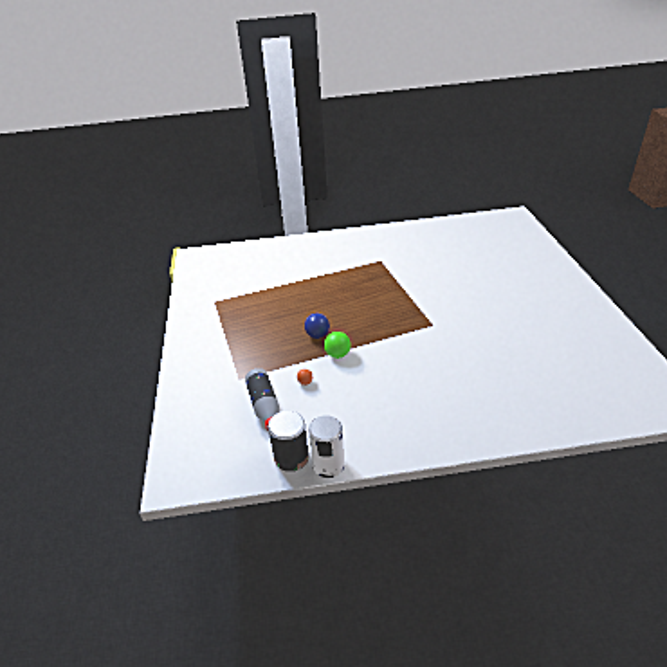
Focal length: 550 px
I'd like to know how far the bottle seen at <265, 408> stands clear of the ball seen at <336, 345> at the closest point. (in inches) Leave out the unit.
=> 6.2
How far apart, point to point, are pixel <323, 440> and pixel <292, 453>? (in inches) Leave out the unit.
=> 3.5
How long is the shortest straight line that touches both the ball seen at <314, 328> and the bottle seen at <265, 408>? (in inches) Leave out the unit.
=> 6.8
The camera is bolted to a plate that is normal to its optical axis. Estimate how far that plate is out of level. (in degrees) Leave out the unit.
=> 50
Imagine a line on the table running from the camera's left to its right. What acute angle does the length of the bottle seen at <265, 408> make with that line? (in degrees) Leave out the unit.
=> 71
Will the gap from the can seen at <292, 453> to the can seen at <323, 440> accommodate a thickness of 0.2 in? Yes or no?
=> yes
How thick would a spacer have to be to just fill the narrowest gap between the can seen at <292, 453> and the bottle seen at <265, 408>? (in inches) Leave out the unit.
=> 1.5
